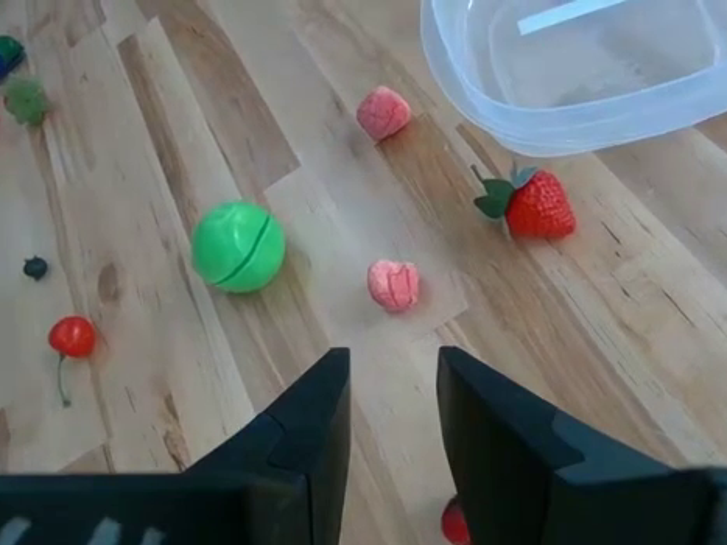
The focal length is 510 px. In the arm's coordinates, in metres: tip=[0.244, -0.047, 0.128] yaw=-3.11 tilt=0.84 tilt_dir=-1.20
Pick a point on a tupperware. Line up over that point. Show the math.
Tupperware: pixel (623, 78)
Where the gripper would land: (483, 440)
Gap right in the image ≈ 0.093 m
Gap up in the image ≈ 0.179 m
Image right, in the arm's axes = (cos(yaw), sin(yaw)) = (cos(-3.11), sin(-3.11)) = (-1.000, -0.032)
Image up, in the arm's axes = (-sin(yaw), cos(yaw)) = (0.032, -1.000)
Move = gap right · image right + gap up · image up = 0.093 · (-1.000, -0.032) + 0.179 · (0.032, -1.000) = (-0.087, -0.182) m
New position = tip + move = (0.244, -0.047) + (-0.087, -0.182) = (0.157, -0.229) m
Length of the move = √((-0.087)² + (-0.182)²) = 0.202 m
Already lined up (within 0.02 m)? 0.202 ≥ 0.02, so no
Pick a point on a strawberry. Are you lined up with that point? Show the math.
Strawberry: pixel (537, 203)
Where the gripper would land: (483, 440)
Gap right in the image ≈ 0.038 m
Gap up in the image ≈ 0.101 m
Image right, in the arm's axes = (cos(yaw), sin(yaw)) = (cos(-3.11), sin(-3.11)) = (-1.000, -0.032)
Image up, in the arm's axes = (-sin(yaw), cos(yaw)) = (0.032, -1.000)
Move = gap right · image right + gap up · image up = 0.038 · (-1.000, -0.032) + 0.101 · (0.032, -1.000) = (-0.035, -0.102) m
New position = tip + move = (0.244, -0.047) + (-0.035, -0.102) = (0.209, -0.149) m
Length of the move = √((-0.035)² + (-0.102)²) = 0.108 m
Lined up (within 0.02 m)? 0.108 ≥ 0.02, so no
